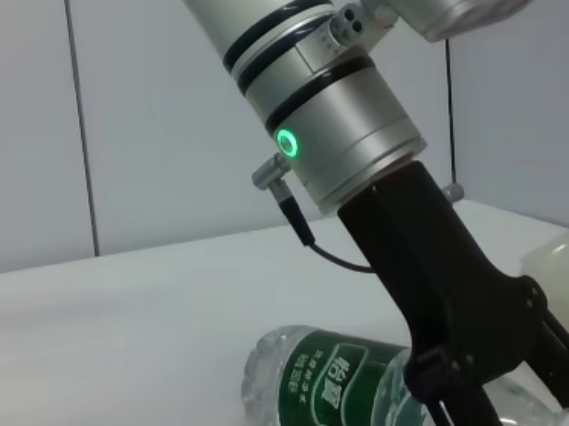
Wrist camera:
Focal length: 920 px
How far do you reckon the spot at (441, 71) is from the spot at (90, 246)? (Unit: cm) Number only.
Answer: 42.0
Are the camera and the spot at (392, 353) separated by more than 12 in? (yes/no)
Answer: Yes.
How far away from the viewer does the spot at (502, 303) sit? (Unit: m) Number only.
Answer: 0.371
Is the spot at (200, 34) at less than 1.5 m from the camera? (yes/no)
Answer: Yes.
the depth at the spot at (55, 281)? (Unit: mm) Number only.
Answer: 837
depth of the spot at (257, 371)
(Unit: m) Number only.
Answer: 0.471
